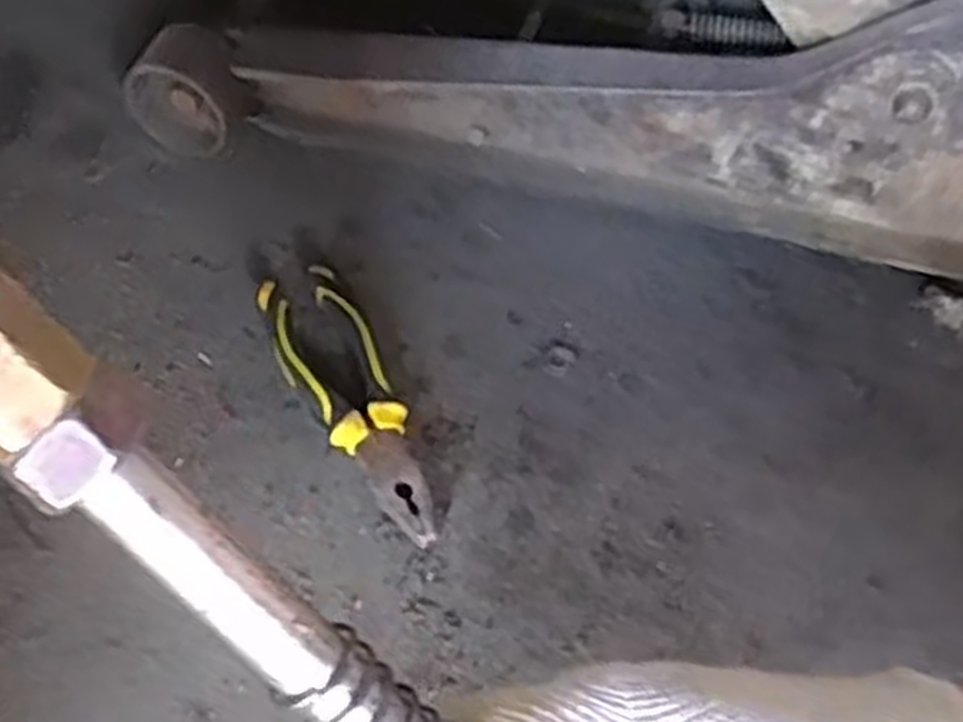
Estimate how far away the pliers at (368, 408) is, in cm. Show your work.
Opposite edges: (277, 274), (415, 546)
True span across the line of sight ≈ 17.8 cm
Apparent span = √((415 - 277)² + (546 - 274)²) = 305 px
Focal length ≈ 1110 px
Depth = focal length × true span / apparent span = 1110 × 17.8 / 305 = 64.8 cm
